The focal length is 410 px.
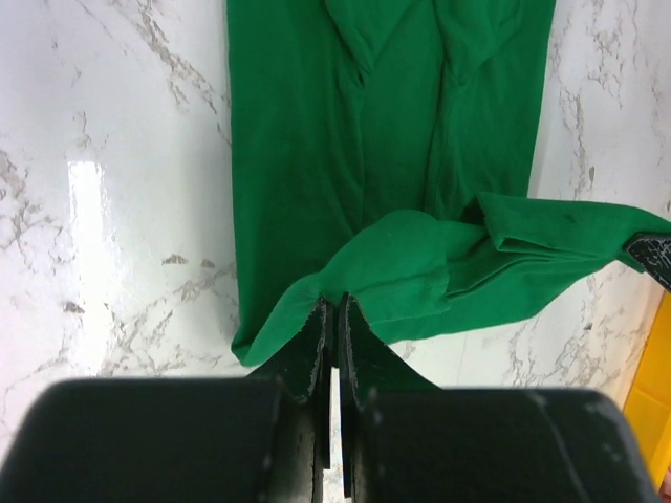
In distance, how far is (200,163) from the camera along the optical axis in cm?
24.4

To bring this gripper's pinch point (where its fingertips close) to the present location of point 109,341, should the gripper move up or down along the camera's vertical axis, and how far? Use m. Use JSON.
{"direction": "down", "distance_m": 0.036}

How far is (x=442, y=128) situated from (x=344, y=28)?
94 millimetres

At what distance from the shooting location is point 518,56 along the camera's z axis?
0.975 feet

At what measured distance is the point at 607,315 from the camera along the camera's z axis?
1.424 ft

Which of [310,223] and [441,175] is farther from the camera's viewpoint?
[441,175]

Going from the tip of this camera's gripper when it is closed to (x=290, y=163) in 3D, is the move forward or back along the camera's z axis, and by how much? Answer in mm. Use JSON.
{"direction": "forward", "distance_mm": 106}

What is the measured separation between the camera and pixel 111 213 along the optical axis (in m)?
0.233

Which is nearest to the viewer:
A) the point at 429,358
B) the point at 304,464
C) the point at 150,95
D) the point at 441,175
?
the point at 304,464

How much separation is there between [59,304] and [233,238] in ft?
0.347

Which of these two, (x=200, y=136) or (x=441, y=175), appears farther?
(x=441, y=175)

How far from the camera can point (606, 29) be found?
1.083 feet

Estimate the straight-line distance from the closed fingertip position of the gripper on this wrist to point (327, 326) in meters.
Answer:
0.039

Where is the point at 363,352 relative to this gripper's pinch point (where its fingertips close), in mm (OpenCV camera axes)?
(6, 3, -58)

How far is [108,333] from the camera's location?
0.250 metres

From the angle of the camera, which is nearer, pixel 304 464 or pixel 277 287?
pixel 304 464

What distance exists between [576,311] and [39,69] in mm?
465

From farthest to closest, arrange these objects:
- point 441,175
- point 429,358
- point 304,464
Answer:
point 429,358
point 441,175
point 304,464

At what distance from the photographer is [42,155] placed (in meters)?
0.214

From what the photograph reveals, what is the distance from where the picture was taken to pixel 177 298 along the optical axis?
26.0 cm

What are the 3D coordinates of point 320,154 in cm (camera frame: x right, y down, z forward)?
(-1.4, -6.3, 26.2)

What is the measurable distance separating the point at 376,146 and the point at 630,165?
273 millimetres

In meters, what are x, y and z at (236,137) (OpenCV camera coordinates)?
(-0.062, -0.068, 0.242)

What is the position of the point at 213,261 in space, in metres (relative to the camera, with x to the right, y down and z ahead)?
(-0.082, 0.005, 0.262)

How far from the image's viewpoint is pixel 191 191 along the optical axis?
24.6 centimetres

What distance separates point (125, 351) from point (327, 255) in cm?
14.2

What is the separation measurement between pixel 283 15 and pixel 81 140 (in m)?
0.131
